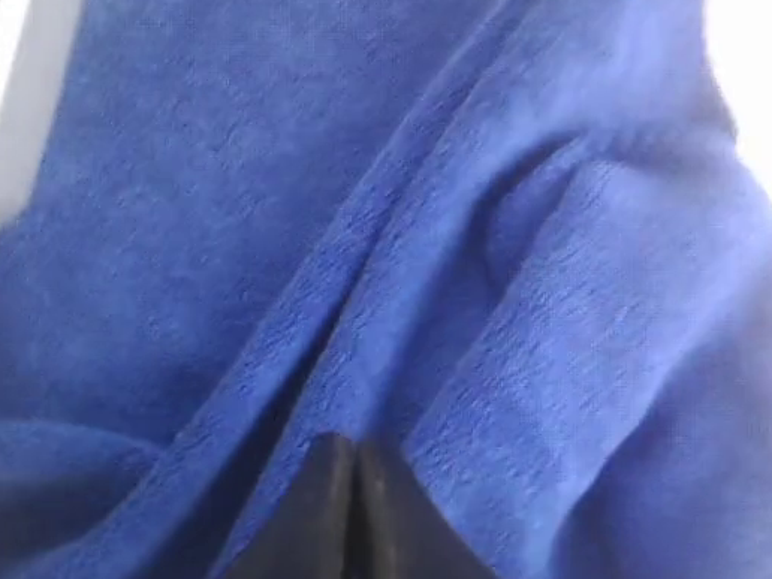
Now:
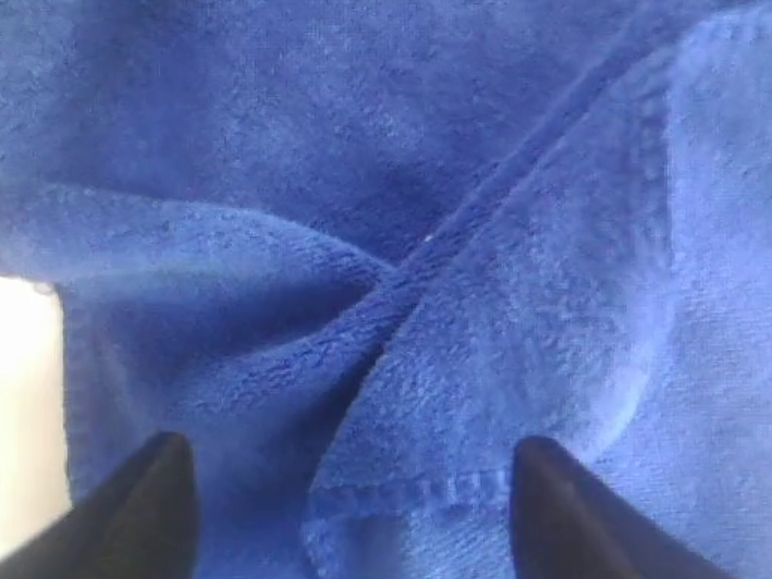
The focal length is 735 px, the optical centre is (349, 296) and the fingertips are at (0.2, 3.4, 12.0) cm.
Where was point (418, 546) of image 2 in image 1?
out of view
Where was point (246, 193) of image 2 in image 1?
[47, 405]
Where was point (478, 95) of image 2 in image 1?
[246, 291]
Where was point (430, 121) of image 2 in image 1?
[208, 321]
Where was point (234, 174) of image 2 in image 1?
[36, 389]
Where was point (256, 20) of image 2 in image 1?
[47, 253]
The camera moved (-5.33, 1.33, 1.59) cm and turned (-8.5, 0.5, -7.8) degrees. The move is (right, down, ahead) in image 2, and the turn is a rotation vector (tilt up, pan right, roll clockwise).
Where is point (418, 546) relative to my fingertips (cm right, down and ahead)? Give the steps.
Match in image 1: out of view, so can't triangulate
Depth by eye ≈ 15.1 cm
Right of the camera = (x − centre x) × depth ÷ focal length = (418 − 349) × 15.1 ÷ 735 = 1.4 cm
Down from the camera = (y − centre y) × depth ÷ focal length = (546 − 296) × 15.1 ÷ 735 = 5.1 cm
Offset = (right, down, depth) − fingertips = (1.4, 5.1, 15.1) − (0.2, 3.4, 12.0) = (1.2, 1.7, 3.1) cm
If I closed now, would that point be between the fingertips? no
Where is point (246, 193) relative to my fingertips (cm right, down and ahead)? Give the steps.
Match in image 1: (47, 405)
Lens distortion: small
Corrected for the turn = (47, 405) rotated by (8.5, -0.5, 7.8) degrees = (37, 254)
Parallax in x = 37 − 246 = -209 px
Pixels from centre = 37 − 349 = -312 px
Depth = (focal length × move right − pixels from centre × move ahead) ÷ parallax = (735 × (-5.33) − (-312) × 1.59) ÷ (-209) = (-3917.55 − (-496.08)) ÷ (-209) = -3421.47 ÷ (-209) = 16.4 cm
Right of the camera = (x − centre x) × depth ÷ focal length = (246 − 349) × 16.4 ÷ 735 = -2.3 cm
Down from the camera = (y − centre y) × depth ÷ focal length = (193 − 296) × 16.4 ÷ 735 = -2.3 cm
Offset = (right, down, depth) − fingertips = (-2.3, -2.3, 16.4) − (0.2, 3.4, 12.0) = (-2.5, -5.7, 4.4) cm
If I closed now, would that point be between the fingertips? no
